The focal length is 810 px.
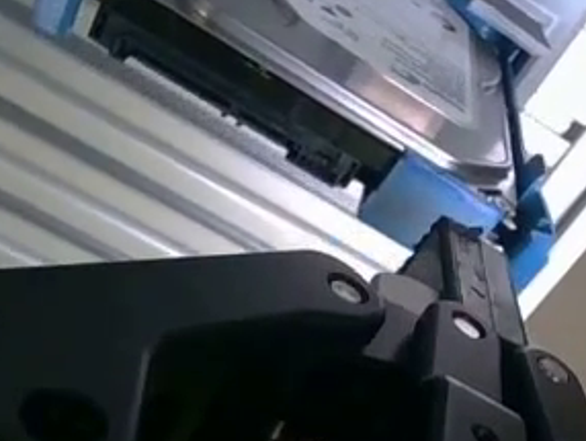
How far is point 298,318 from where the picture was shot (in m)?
0.10

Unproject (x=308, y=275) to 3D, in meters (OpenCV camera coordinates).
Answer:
(0.002, 0.007, 0.106)

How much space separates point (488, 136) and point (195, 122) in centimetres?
17.3

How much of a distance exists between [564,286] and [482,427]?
1.26 meters

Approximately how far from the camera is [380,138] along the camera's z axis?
0.18 meters

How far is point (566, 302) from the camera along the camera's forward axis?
1.28 metres

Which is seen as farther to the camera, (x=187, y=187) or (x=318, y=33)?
(x=187, y=187)

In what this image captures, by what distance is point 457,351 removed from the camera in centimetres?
10.4

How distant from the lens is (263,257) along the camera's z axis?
107 millimetres

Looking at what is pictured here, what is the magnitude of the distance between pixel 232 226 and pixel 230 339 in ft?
0.91

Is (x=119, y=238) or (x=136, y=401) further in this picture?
(x=119, y=238)

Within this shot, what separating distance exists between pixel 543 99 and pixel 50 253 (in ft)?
0.75

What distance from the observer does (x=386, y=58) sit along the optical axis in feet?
0.67

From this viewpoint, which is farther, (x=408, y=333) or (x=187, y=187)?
(x=187, y=187)

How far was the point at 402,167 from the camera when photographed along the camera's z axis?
0.17 meters

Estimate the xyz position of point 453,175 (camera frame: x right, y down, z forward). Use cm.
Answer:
(3.5, -1.0, 17.6)

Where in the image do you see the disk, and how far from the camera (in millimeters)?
[324,9], 208 millimeters

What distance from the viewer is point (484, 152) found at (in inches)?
7.50
